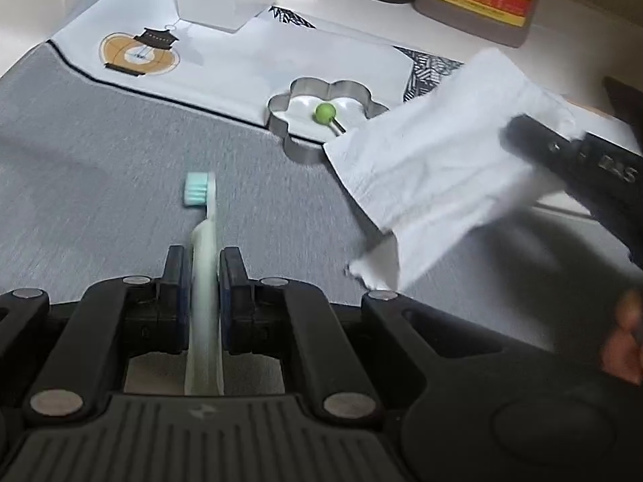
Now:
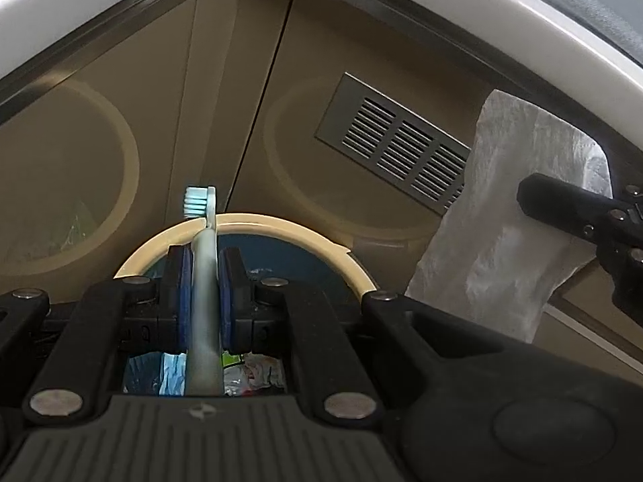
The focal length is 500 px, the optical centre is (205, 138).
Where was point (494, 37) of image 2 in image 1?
out of view
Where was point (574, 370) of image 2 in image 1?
on the gripper
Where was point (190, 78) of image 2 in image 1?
hidden
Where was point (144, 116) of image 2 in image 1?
out of view
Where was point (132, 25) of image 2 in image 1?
out of view
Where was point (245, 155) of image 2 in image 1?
hidden
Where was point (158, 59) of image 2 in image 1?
out of view
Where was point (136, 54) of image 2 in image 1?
out of view
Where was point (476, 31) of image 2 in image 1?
out of view
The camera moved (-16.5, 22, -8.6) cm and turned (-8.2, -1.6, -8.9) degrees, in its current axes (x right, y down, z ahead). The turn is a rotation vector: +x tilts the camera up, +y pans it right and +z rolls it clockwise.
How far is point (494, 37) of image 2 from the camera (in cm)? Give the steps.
In image 1: out of view, so can't triangulate
Estimated depth ≈ 28.3 cm
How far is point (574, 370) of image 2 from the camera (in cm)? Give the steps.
In image 1: it moves with the camera, so can't triangulate
Estimated depth ≈ 5.6 cm
